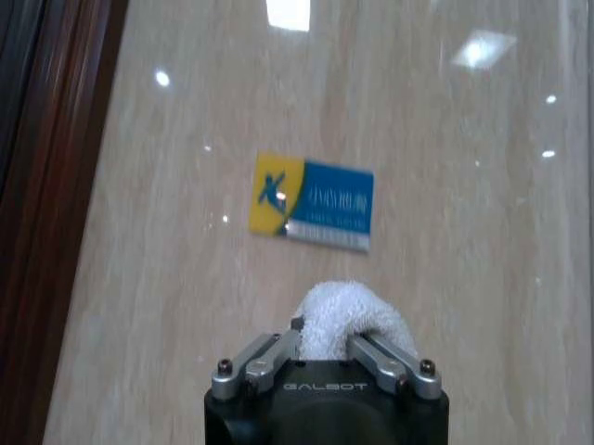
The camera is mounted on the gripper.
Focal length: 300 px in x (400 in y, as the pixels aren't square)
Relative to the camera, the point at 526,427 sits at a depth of 29.0 centimeters.
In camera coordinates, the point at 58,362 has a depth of 29.0 centimeters.
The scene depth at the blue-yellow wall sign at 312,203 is 31.1 centimeters.
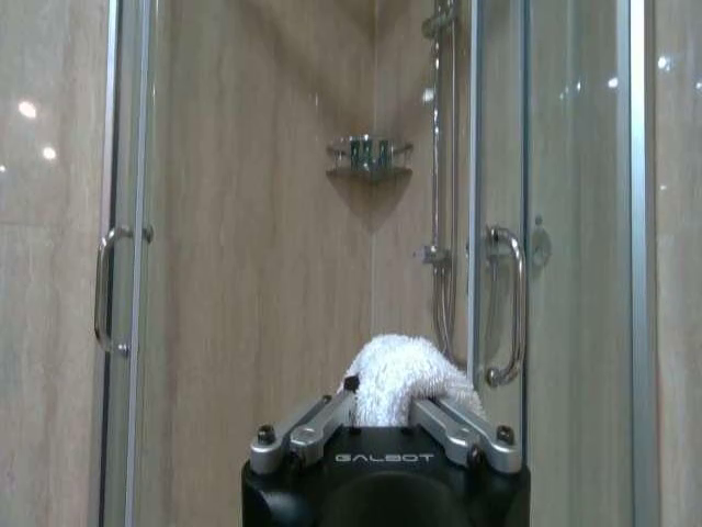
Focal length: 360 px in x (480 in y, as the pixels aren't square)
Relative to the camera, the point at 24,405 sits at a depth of 81.9 centimeters.
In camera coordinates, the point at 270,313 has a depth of 115.0 centimeters.
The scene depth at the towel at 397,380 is 16.2 centimeters.
